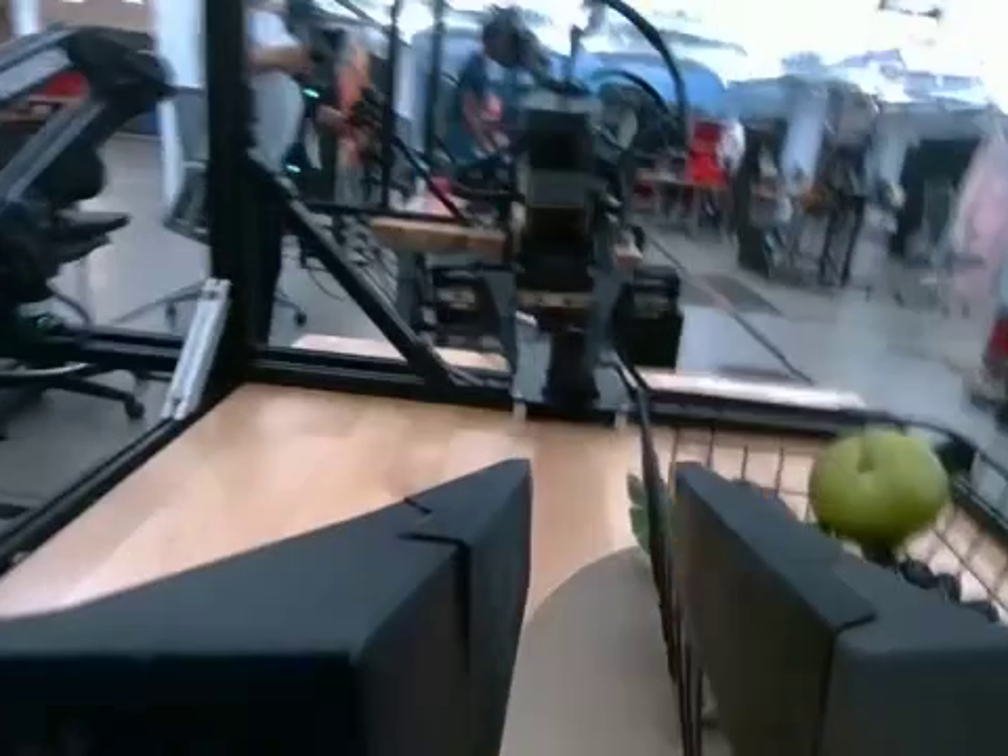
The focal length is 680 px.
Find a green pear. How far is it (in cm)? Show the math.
Location: (878, 486)
Edge pixels: (841, 439), (910, 534)
Size in pixels = √((910 − 841)² + (534 − 439)²) = 117 px
True size ≈ 6.8 cm
Distance from the camera = focal length × true size ÷ size in pixels = 680 × 6.8 ÷ 117 = 39.5 cm
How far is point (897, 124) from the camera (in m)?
3.816
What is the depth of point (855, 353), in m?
3.433
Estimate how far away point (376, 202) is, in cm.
199.5
